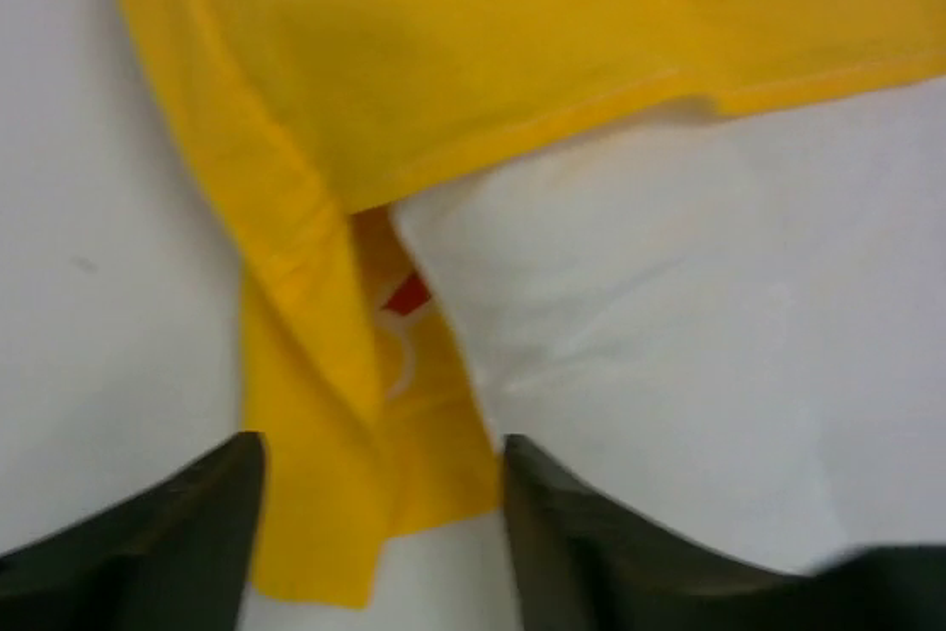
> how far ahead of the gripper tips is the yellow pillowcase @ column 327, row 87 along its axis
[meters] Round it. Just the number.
0.12
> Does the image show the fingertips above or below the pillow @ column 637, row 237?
below
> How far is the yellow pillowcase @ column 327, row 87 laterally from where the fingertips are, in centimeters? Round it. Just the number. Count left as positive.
+2
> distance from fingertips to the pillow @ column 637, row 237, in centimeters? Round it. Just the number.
12
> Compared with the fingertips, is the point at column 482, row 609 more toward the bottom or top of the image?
bottom
